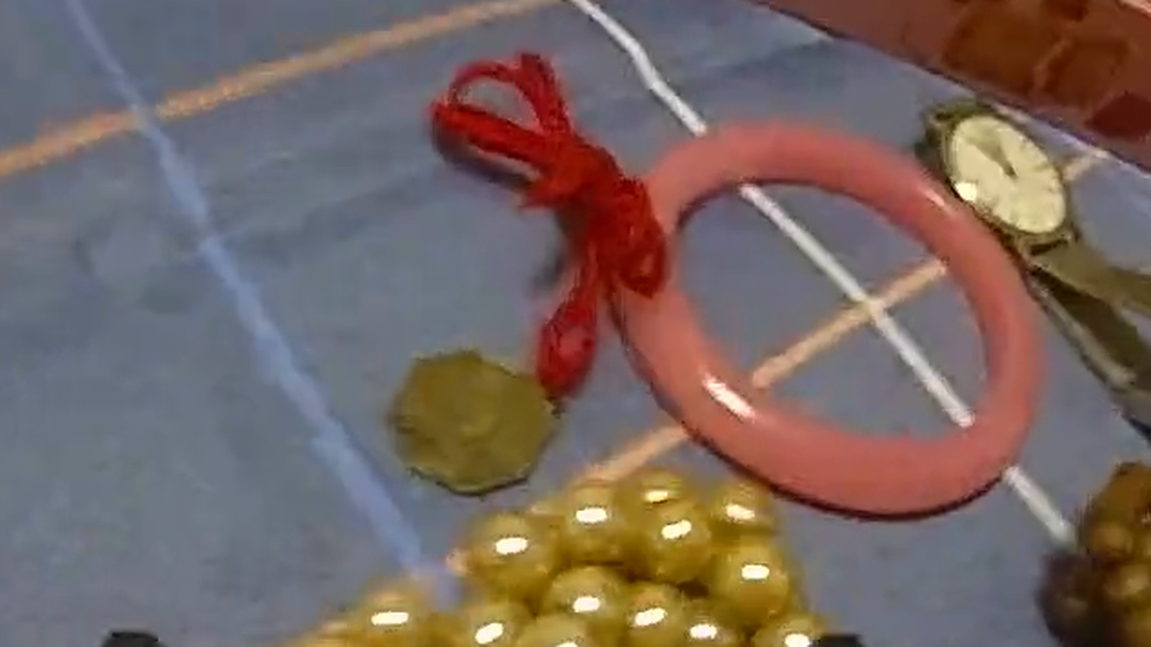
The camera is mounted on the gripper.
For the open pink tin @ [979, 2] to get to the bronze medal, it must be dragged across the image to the left.
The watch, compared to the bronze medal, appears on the right side in the image.
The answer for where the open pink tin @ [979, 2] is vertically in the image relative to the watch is up.
